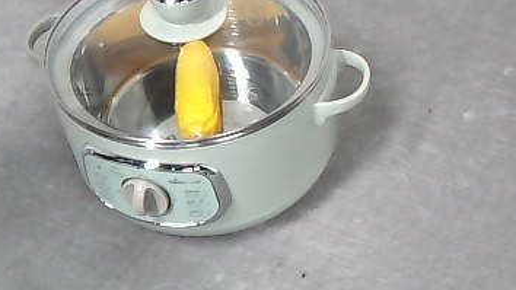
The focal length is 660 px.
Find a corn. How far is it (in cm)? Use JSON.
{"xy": [197, 88], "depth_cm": 58.8}
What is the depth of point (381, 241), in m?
0.591
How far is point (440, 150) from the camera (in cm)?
65.1
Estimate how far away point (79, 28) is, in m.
0.571
